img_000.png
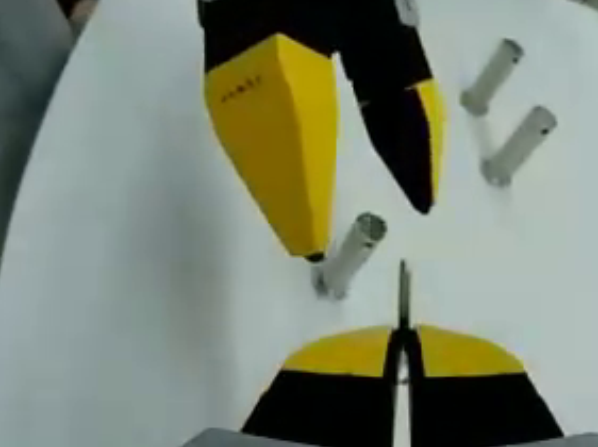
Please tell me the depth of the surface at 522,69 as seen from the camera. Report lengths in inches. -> Roughly 15.0 in
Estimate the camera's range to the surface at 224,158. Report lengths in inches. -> Roughly 10.0 in
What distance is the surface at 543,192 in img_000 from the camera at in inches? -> Roughly 11.7 in
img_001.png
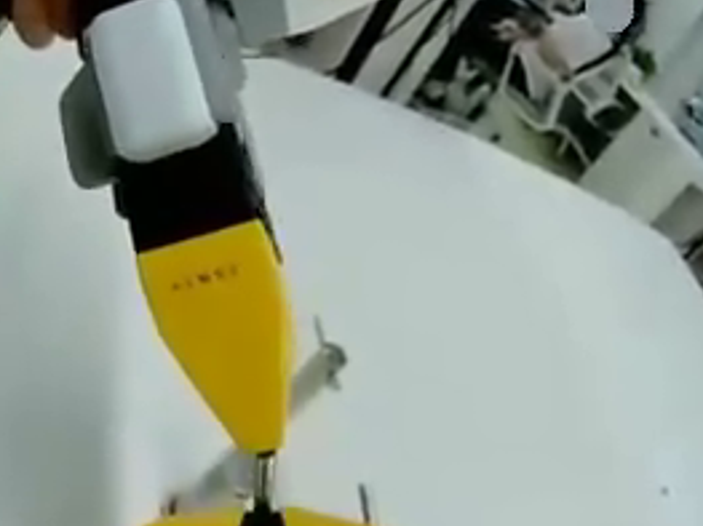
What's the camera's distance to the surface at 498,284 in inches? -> Roughly 19.5 in
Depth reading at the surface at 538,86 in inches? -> Roughly 91.4 in
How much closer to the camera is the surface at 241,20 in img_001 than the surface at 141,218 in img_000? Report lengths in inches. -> 2.4 in
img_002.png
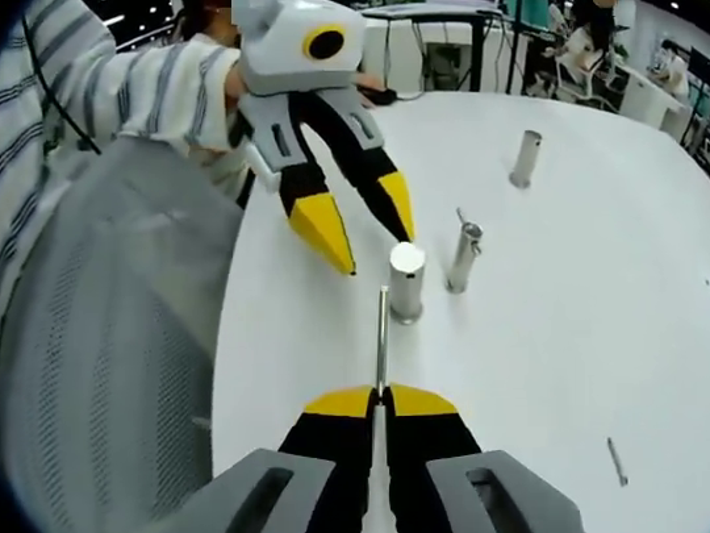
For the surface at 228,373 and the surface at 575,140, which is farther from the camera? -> The surface at 575,140
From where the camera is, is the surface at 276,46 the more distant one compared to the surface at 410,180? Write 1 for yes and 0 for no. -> 0
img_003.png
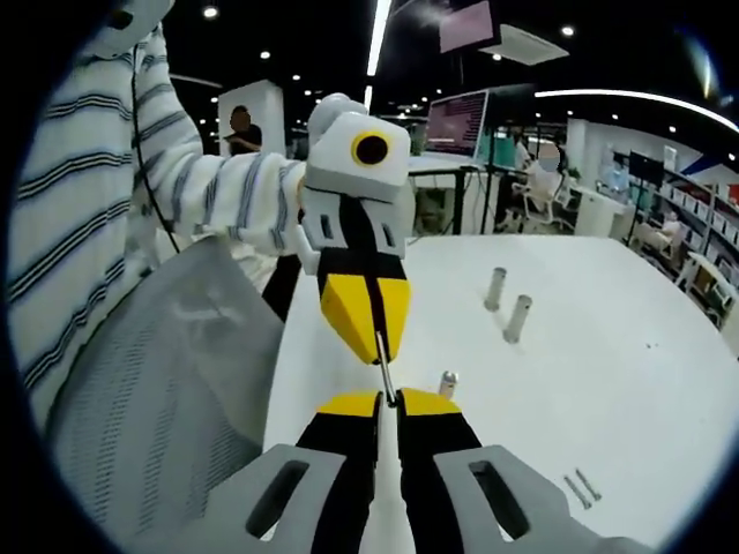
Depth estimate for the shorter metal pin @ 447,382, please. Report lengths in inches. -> Roughly 6.8 in
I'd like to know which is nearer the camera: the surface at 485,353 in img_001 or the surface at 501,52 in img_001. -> The surface at 485,353 in img_001
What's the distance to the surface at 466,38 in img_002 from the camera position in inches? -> Roughly 49.9 in
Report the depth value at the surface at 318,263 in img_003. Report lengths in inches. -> Roughly 5.5 in
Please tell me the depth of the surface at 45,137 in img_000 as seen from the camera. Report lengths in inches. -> Roughly 9.1 in
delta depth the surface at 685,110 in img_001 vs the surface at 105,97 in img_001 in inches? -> Roughly 177.5 in
